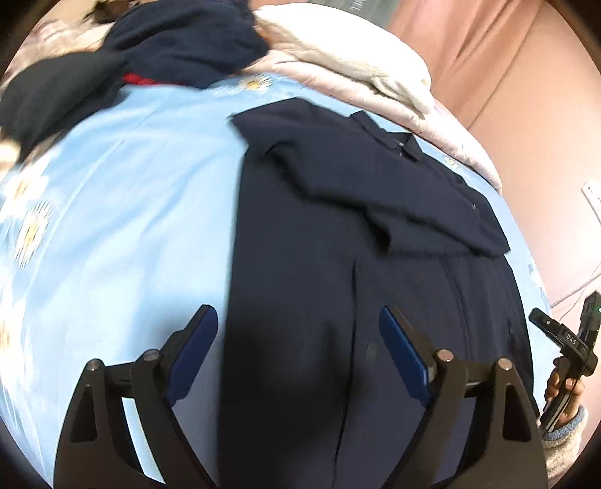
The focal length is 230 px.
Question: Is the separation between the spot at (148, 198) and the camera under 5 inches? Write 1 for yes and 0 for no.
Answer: 0

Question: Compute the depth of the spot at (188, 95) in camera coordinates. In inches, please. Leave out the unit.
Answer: 11.9

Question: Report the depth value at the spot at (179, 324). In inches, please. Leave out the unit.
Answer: 5.6

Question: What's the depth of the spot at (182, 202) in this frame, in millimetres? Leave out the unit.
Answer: 191

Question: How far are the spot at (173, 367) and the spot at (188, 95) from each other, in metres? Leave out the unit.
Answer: 0.412

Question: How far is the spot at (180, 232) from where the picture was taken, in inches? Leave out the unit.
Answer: 7.0

